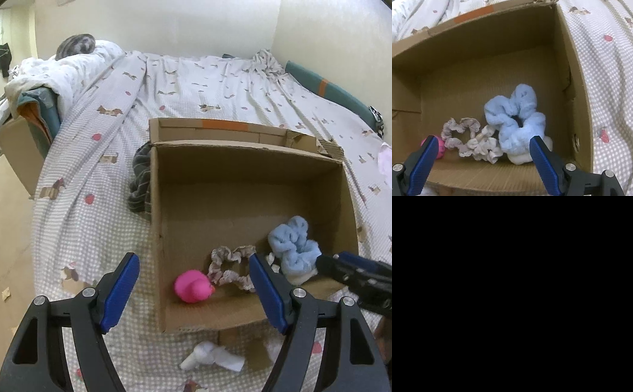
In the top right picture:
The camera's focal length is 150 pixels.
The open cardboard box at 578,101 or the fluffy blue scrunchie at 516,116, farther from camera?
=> My answer is the fluffy blue scrunchie.
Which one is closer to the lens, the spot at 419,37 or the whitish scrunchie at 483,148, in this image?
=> The whitish scrunchie at 483,148 is nearer the lens.
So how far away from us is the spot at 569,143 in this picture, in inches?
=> I'd say 7.4 in.
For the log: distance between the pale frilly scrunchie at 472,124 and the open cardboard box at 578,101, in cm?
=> Roughly 15.9 cm in a straight line.
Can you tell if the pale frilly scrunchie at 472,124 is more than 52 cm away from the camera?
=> No
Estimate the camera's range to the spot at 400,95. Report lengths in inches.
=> Approximately 8.2 in.
